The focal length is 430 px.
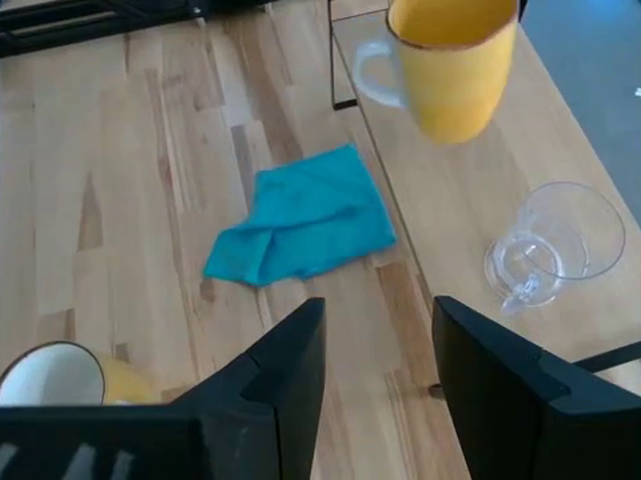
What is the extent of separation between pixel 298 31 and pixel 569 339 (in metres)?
0.584

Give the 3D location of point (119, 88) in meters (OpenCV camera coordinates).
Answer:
(-0.296, -0.224, 0.652)

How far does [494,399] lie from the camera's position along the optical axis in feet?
0.234

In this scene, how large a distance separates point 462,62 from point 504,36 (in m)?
0.032

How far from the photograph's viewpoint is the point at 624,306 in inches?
13.27

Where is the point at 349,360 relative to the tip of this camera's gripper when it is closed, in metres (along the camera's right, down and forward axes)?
(0.016, 0.116, 0.374)

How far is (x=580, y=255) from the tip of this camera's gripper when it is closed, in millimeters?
321

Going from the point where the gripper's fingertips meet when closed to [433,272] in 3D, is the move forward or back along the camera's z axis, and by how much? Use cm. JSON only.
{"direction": "forward", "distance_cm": 25.3}

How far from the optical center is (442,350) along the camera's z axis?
0.312 ft

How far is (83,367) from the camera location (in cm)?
39.9

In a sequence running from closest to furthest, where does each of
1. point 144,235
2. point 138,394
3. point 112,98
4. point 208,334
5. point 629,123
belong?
1. point 138,394
2. point 208,334
3. point 144,235
4. point 112,98
5. point 629,123

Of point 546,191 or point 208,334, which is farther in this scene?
point 208,334

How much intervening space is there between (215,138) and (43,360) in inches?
13.53

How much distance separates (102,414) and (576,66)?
82.91 inches

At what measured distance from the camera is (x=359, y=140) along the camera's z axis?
1.950 feet

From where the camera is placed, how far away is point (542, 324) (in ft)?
1.106

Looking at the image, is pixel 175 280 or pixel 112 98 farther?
pixel 112 98

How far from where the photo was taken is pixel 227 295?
0.518m

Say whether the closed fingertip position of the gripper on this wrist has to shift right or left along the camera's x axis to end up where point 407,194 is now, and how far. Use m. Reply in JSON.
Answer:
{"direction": "right", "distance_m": 0.064}

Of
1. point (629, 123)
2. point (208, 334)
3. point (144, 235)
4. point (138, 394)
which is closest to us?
point (138, 394)

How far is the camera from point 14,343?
20.04 inches

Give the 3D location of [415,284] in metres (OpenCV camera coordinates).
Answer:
(0.115, 0.053, 0.511)

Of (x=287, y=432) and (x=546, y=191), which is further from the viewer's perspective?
(x=546, y=191)

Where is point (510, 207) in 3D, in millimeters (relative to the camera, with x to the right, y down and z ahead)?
(172, -30, 380)

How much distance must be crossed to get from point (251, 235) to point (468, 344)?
45.8 cm

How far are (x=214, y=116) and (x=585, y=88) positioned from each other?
1642 mm

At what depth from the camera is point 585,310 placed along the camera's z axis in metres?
0.338
